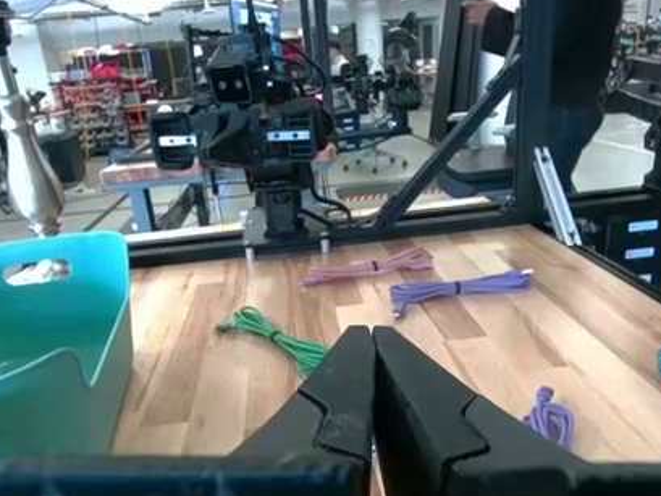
sensor-to-point at (133, 430) distance (cm):
39.5
real distance the point at (529, 435) to the point at (133, 430) (cm):
39.3
farther item, the point at (555, 428) vs the point at (270, 315):
point at (270, 315)
the point at (616, 443) z-depth (cm):
33.8
the point at (503, 348) camera distance (cm):
46.6
